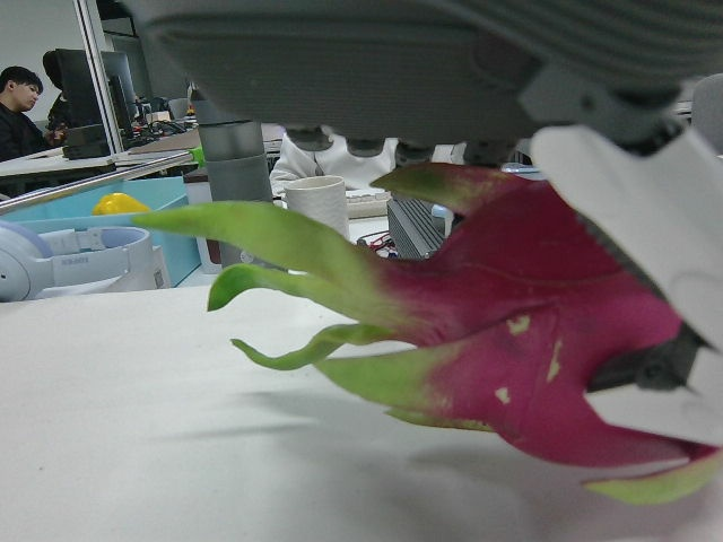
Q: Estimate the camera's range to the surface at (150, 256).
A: The surface at (150, 256) lies at roughly 558 millimetres from the camera.
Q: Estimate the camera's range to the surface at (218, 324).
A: The surface at (218, 324) lies at roughly 351 millimetres from the camera.
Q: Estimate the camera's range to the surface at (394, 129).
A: The surface at (394, 129) lies at roughly 98 millimetres from the camera.
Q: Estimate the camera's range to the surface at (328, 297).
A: The surface at (328, 297) lies at roughly 150 millimetres from the camera.
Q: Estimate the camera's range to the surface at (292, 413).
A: The surface at (292, 413) lies at roughly 252 millimetres from the camera.
